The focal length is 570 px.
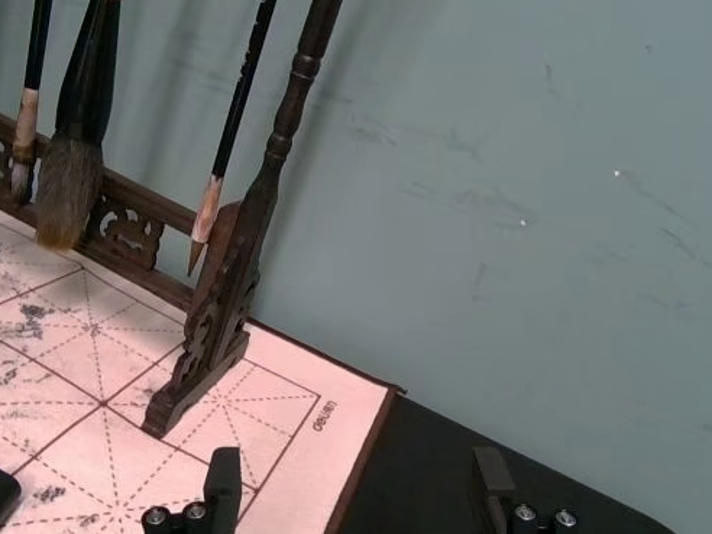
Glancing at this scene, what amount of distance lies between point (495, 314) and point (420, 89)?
16.3 centimetres

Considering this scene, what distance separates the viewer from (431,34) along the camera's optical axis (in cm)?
36.0

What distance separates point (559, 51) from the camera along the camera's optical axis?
34.7 cm

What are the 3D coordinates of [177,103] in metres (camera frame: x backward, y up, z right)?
(-0.414, 0.119, -0.131)

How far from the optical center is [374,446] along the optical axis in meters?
0.355

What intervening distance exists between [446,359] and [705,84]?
9.28 inches

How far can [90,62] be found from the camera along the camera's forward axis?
27.9 centimetres

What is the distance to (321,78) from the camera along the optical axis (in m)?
0.384

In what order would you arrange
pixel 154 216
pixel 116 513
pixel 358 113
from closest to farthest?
1. pixel 116 513
2. pixel 154 216
3. pixel 358 113

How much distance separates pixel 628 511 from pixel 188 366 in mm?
313

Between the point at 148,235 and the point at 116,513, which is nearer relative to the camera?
the point at 116,513

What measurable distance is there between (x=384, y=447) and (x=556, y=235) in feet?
0.584

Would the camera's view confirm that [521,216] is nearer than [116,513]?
No

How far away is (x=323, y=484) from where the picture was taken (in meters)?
0.315

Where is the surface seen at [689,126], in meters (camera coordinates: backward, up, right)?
(-0.343, 0.082, 0.195)

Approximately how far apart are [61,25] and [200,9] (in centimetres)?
11.6

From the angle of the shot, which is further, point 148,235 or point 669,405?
point 669,405

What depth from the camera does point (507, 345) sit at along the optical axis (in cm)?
41.1

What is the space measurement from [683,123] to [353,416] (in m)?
0.269

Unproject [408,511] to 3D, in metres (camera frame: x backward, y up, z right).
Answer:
(-0.318, -0.138, 0.030)

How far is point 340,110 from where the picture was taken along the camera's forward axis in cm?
38.8

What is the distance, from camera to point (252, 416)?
13.49 inches

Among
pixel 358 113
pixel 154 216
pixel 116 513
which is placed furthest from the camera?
pixel 358 113
